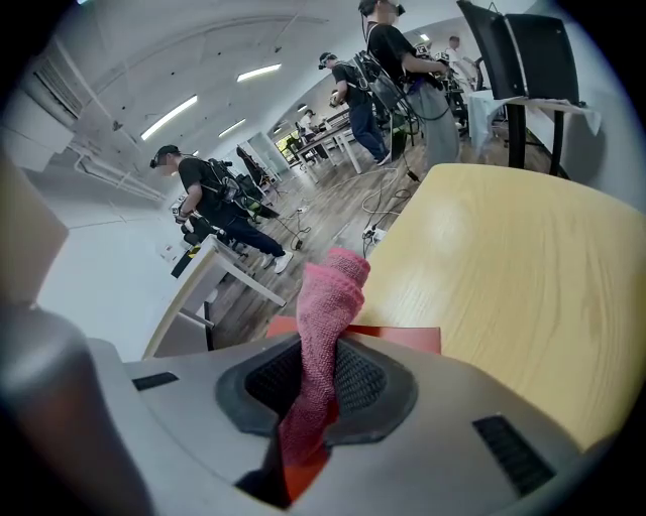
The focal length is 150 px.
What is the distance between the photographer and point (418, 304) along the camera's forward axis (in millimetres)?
131

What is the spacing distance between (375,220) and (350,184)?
1.017 metres

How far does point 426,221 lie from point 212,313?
2.607 m

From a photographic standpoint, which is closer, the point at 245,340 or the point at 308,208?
the point at 245,340

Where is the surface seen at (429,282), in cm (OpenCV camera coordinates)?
(11.2, 3.1, 13.8)

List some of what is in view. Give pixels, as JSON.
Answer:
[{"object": "cloth", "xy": [325, 334]}]

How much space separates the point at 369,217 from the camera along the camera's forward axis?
4.646ft

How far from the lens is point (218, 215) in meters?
1.188

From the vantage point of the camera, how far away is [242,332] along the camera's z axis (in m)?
1.335

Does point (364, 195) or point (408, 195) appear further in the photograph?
point (364, 195)

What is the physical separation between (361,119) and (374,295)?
239.9 cm

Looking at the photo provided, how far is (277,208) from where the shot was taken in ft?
10.667

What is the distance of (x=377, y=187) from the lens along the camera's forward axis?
66.22 inches

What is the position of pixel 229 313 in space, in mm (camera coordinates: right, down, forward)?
(-1129, 754, 1640)

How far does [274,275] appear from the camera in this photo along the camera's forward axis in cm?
165.2

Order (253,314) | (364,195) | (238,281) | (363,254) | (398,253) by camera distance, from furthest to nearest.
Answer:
(238,281) → (364,195) → (253,314) → (363,254) → (398,253)

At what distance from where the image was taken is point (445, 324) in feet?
0.345

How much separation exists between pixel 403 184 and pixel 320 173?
7.528 ft
